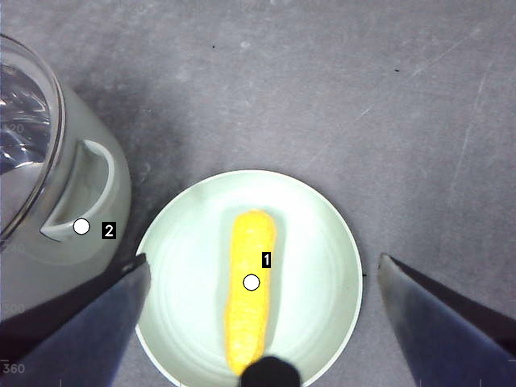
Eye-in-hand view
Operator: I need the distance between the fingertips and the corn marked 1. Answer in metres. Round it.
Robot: about 0.17 metres
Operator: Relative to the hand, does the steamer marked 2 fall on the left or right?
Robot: left
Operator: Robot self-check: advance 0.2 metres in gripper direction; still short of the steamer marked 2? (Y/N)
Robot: N
